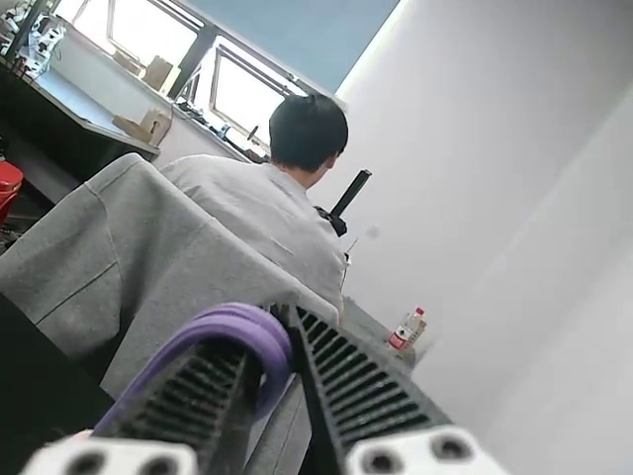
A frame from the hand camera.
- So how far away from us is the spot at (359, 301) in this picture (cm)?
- 196.5 cm
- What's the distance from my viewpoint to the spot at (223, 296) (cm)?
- 72.0 cm
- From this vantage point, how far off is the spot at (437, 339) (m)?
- 1.866 m
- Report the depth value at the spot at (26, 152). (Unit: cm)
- 228.1 cm
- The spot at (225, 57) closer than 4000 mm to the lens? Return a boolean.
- true
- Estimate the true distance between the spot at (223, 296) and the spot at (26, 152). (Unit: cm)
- 209.9 cm
